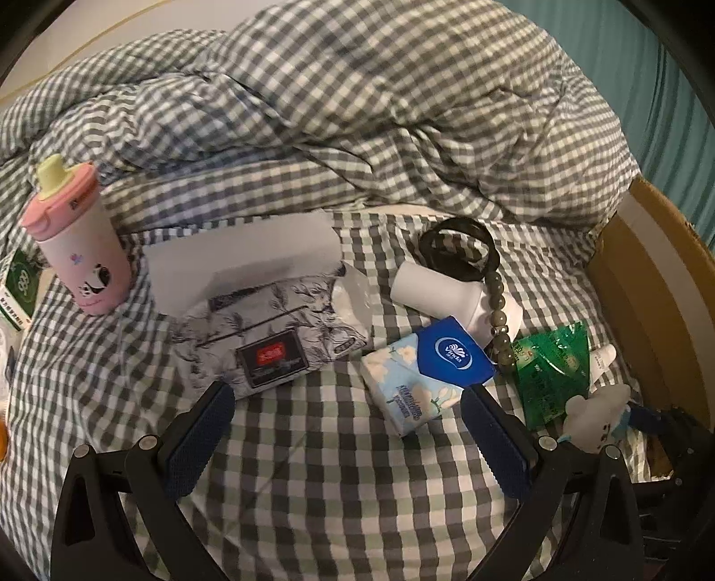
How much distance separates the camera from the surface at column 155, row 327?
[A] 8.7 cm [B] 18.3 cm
B
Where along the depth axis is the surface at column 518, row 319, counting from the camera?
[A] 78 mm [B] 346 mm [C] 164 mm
C
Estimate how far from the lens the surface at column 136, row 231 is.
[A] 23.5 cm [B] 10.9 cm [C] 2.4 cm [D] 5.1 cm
A
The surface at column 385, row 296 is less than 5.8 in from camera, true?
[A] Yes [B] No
B
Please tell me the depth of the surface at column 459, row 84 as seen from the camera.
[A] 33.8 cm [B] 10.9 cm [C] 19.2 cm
C
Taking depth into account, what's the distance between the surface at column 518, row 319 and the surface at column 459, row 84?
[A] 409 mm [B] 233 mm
B
